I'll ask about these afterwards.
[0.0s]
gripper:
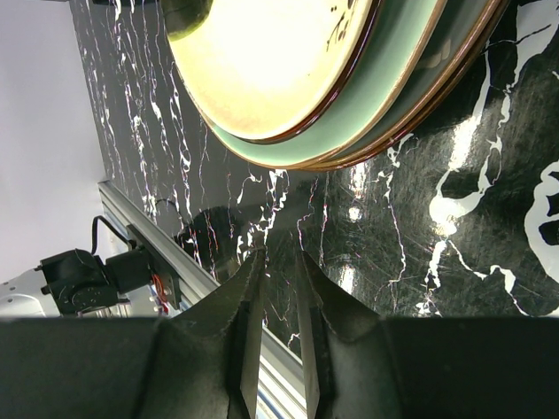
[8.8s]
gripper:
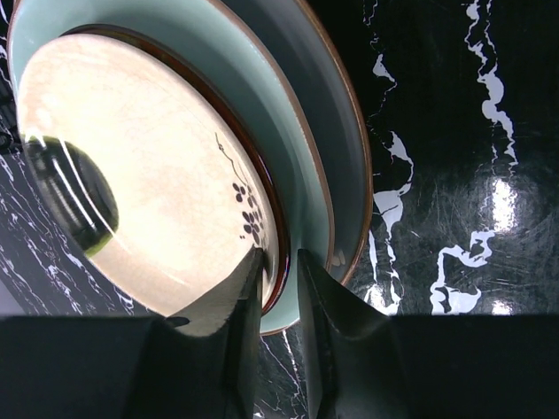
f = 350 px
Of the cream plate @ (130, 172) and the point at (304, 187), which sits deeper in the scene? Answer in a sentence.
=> The cream plate @ (130, 172) is the farther one.
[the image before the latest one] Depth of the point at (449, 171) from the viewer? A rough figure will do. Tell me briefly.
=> Looks like 0.15 m.
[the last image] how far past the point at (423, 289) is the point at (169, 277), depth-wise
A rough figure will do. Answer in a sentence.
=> The point at (169, 277) is farther by 0.03 m.
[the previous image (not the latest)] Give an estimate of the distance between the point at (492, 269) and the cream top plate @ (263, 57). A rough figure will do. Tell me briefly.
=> 0.14 m or so.
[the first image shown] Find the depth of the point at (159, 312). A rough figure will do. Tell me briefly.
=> Approximately 0.62 m.
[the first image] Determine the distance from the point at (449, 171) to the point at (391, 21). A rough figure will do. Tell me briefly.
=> Roughly 0.07 m.
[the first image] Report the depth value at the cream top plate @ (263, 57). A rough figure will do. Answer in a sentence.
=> That's 0.16 m.
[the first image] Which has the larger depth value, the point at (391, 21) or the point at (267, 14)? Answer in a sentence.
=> The point at (267, 14) lies farther out.
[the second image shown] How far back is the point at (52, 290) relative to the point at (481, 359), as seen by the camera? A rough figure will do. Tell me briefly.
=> Approximately 0.46 m.
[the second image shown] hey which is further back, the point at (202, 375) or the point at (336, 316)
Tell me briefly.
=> the point at (336, 316)
